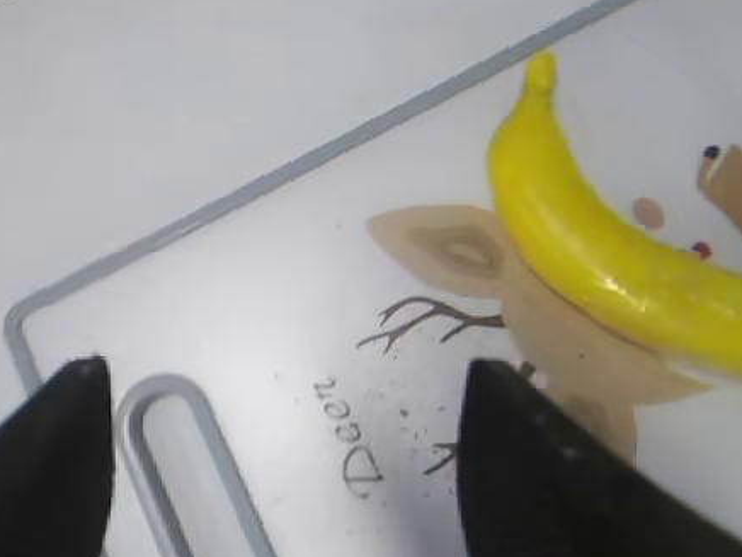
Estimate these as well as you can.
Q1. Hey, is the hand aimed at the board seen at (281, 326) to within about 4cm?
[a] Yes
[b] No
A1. [b]

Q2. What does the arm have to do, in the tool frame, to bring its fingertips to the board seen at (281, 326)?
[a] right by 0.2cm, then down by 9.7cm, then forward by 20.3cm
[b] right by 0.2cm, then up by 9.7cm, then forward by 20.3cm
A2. [a]

